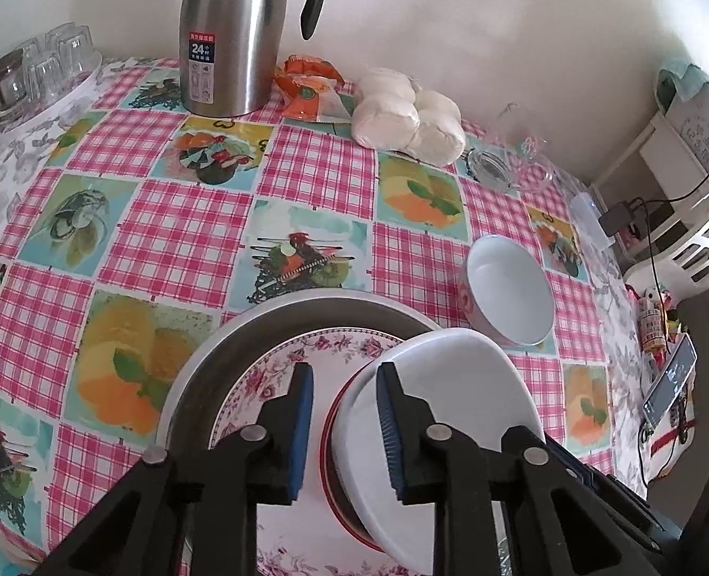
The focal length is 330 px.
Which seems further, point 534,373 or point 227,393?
point 534,373

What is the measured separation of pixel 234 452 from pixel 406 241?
0.288 m

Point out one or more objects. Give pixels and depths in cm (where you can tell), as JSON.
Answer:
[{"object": "round metal basin", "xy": [216, 354], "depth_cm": 17.0}, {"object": "white bowl", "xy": [458, 384], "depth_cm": 16.4}, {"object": "table", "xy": [174, 243], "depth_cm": 25.2}, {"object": "floral plate", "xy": [284, 375]}]

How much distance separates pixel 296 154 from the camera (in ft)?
1.103

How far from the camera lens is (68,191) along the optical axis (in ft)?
0.769

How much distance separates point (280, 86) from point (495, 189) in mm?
332

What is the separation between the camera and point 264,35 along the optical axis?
0.889ft

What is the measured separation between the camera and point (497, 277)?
30.6cm

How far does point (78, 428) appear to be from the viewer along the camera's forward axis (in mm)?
161

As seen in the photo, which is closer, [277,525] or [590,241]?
[277,525]

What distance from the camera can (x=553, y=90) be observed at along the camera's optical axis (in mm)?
445

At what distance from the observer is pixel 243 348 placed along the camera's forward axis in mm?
179

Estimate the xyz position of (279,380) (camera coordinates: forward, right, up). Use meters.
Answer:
(0.195, -0.047, -0.058)

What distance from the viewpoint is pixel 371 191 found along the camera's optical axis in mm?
343

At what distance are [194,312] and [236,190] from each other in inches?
5.19

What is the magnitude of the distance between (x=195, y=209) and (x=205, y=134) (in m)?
0.116

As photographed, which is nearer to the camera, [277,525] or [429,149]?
[277,525]

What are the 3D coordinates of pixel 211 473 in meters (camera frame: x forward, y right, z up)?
(0.059, -0.032, -0.042)
